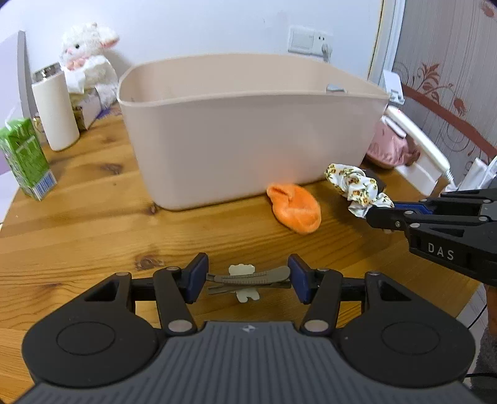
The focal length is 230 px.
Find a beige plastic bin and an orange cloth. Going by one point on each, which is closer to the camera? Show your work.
Beige plastic bin: pixel (218, 128), depth ≈ 16.4 cm
Orange cloth: pixel (295, 208), depth ≈ 21.7 cm
Depths: 16.4 < 21.7
Answer: beige plastic bin
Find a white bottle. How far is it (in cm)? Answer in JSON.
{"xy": [59, 125], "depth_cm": 27.8}
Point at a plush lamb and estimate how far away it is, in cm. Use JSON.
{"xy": [87, 69], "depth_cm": 34.0}
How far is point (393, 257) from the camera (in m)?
0.201
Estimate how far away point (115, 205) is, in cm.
22.7
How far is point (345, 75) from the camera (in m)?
0.289
